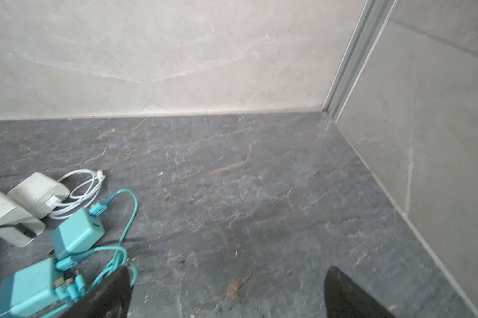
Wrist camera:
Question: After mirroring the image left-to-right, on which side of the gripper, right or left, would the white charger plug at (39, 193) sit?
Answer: right

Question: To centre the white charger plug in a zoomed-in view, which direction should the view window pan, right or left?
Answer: left

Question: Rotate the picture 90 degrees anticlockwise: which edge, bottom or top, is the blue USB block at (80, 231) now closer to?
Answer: bottom

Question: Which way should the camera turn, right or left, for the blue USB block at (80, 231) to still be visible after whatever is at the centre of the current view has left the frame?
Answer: left

